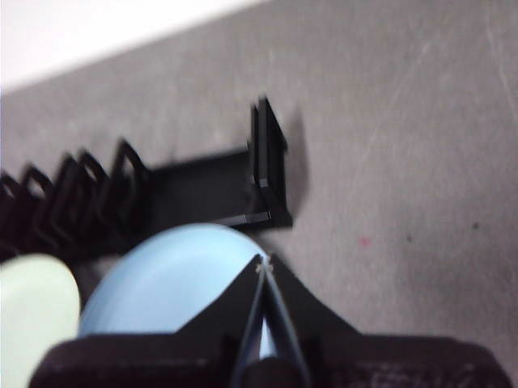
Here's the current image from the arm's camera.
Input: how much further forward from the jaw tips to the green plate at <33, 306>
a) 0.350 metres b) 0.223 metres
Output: b
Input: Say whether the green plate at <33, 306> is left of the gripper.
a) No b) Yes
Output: b
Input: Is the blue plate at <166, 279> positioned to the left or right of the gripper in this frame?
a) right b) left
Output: b
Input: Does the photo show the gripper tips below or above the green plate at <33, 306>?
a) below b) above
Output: b
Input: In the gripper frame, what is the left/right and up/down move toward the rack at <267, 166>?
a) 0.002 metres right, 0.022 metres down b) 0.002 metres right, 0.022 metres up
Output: a
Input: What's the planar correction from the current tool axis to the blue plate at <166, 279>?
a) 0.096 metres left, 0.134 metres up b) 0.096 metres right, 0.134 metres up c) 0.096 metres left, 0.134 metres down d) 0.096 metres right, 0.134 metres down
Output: c
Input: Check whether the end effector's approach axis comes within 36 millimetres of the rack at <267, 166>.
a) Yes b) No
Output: a
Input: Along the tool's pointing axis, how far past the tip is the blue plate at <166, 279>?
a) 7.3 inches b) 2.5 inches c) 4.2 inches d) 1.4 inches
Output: a
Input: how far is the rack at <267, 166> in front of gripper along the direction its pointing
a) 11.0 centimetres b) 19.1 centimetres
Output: b
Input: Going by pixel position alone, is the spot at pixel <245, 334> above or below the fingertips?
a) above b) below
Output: b
